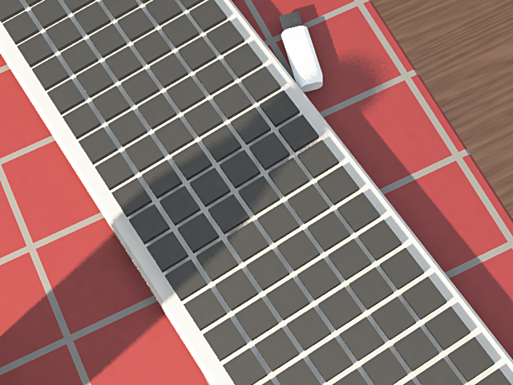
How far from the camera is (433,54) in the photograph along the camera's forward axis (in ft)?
4.514

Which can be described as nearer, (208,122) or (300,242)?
(300,242)

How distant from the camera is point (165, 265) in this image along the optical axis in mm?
532

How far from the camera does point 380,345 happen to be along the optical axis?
50.6cm

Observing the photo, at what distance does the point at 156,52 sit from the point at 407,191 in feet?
0.535

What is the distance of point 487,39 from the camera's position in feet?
4.525

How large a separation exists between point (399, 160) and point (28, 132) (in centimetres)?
21.2

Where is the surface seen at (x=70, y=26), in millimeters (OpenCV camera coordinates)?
(-109, -97, 600)

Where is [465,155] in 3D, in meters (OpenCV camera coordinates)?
(0.115, -0.021, 0.565)

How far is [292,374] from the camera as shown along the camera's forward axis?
0.503 meters

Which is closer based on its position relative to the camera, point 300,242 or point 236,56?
point 300,242

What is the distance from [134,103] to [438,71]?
0.854 m

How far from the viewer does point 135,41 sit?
0.595 meters

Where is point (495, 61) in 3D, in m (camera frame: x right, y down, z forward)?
(0.318, -0.174, 1.364)

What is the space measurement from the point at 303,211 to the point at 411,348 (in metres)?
0.091

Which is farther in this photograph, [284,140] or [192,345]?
[284,140]

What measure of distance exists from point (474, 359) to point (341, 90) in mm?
175

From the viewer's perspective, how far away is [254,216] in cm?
54.3

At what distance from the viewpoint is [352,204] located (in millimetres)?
539

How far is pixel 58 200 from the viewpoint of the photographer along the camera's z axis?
572 millimetres

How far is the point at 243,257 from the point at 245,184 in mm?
43
